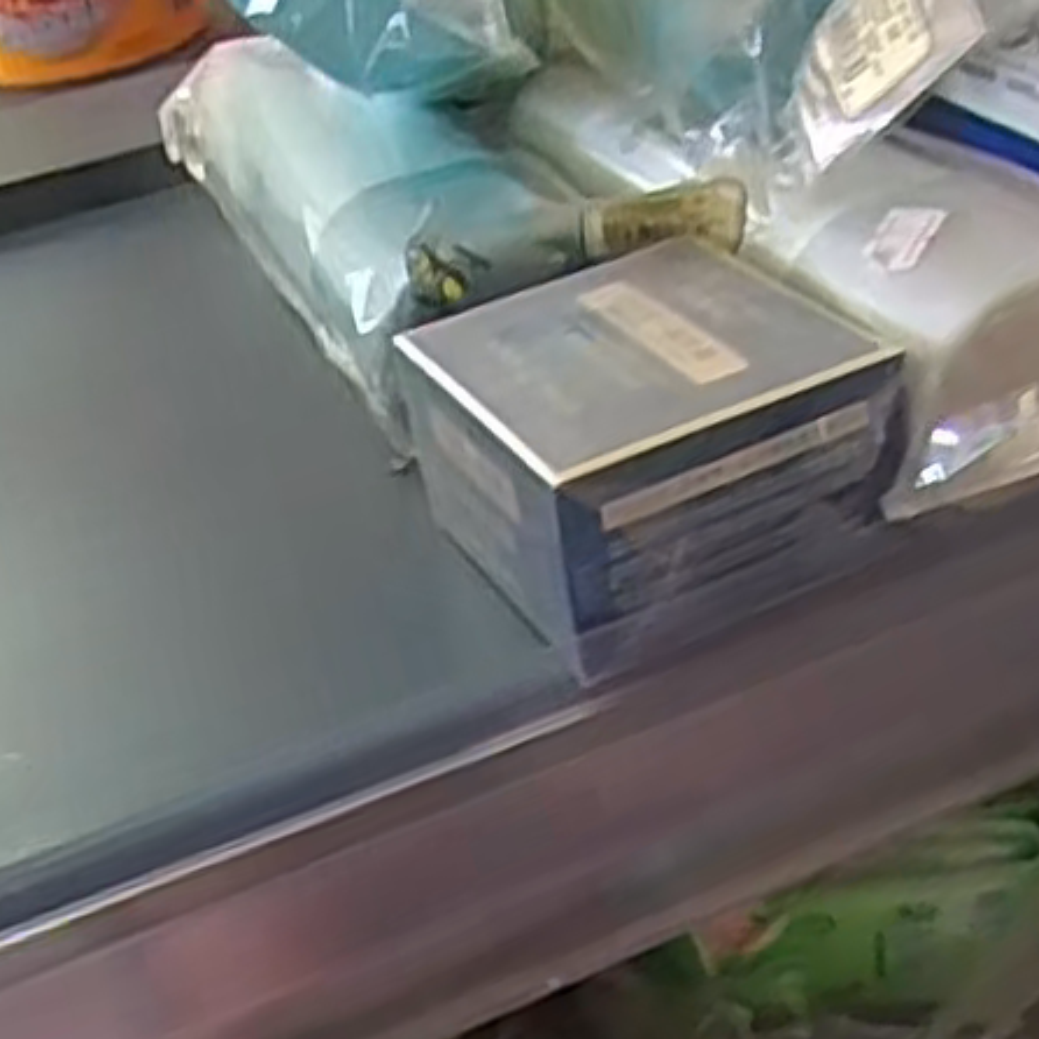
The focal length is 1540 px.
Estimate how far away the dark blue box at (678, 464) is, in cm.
29.2
